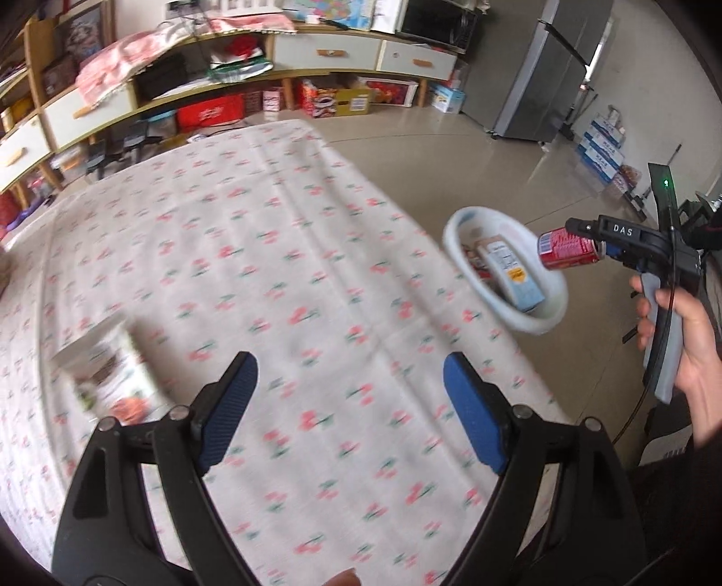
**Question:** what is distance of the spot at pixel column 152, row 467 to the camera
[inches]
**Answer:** About 4.7 in.

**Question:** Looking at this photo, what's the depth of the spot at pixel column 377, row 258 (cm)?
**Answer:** 24.1 cm or so.

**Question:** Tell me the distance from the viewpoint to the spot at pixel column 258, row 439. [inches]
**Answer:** Maybe 5.9 in.

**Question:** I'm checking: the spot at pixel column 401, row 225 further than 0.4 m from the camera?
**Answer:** Nope

